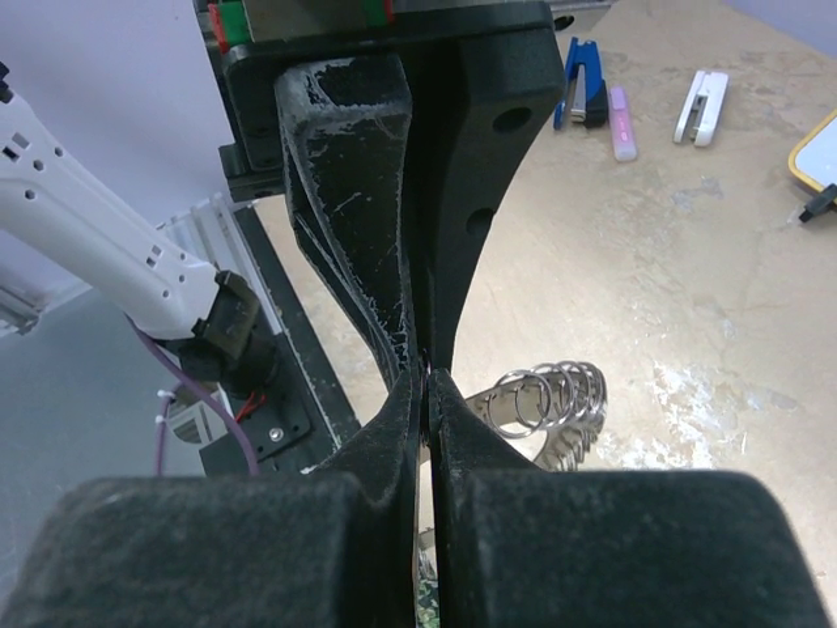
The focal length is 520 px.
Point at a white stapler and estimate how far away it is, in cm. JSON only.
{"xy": [701, 110], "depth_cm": 59.1}
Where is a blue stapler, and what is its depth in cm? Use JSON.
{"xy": [589, 98], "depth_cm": 63.7}
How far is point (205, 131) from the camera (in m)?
0.639
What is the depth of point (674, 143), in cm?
60.4
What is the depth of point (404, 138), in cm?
9.6
